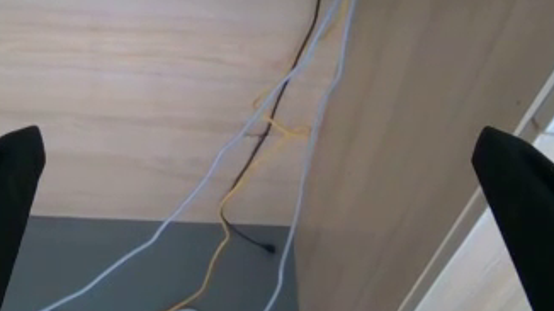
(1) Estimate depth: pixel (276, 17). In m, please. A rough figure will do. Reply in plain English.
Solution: Approximately 0.92 meters.
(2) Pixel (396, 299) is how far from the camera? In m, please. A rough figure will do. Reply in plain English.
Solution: Estimated at 0.67 meters.
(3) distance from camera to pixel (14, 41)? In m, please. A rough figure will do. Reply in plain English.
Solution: Depth: 0.93 meters.
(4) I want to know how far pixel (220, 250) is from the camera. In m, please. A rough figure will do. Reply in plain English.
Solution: Looks like 1.25 meters.
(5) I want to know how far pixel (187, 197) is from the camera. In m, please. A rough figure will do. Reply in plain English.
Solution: 1.23 meters or so.
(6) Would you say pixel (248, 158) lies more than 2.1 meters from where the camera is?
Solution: No.
